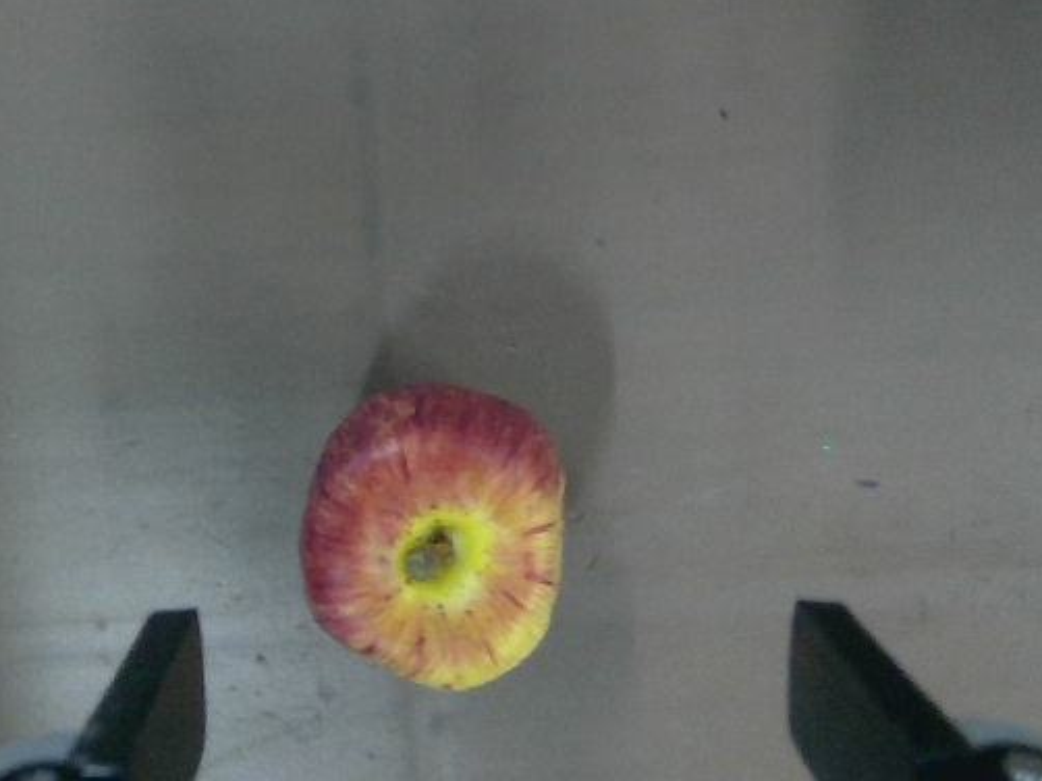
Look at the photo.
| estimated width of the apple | 0.06 metres |
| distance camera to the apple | 0.22 metres |
